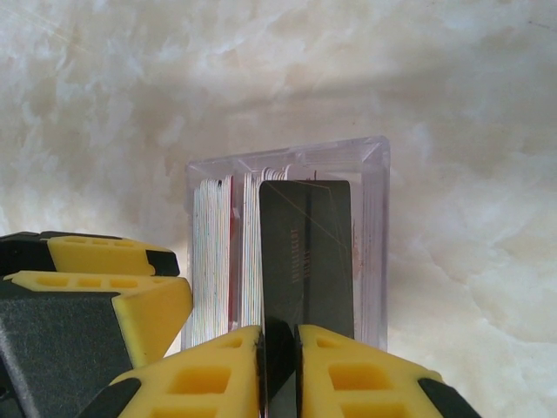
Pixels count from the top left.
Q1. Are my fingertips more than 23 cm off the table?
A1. No

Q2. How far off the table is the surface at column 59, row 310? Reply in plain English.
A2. Measured up from the table, the surface at column 59, row 310 is at 11.1 cm.

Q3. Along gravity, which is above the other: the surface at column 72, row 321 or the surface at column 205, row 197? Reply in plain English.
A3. Of the surface at column 72, row 321 and the surface at column 205, row 197, the surface at column 72, row 321 is higher.

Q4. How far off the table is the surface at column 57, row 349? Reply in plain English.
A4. Relative to the table, the height of the surface at column 57, row 349 is 11.0 cm.

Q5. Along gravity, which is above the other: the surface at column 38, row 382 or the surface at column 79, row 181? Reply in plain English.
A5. The one that's higher is the surface at column 38, row 382.

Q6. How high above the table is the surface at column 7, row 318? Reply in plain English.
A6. The surface at column 7, row 318 is 12.1 cm above the table.

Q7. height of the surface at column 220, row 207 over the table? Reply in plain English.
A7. The surface at column 220, row 207 is 5.7 cm above the table.

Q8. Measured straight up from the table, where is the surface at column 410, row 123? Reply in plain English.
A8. The surface at column 410, row 123 is 0.0 cm above the table.

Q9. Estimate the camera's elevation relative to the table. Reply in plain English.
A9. The camera is 17.9 cm above the table.

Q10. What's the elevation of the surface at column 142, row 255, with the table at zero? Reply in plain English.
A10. Measured up from the table, the surface at column 142, row 255 is at 4.5 cm.

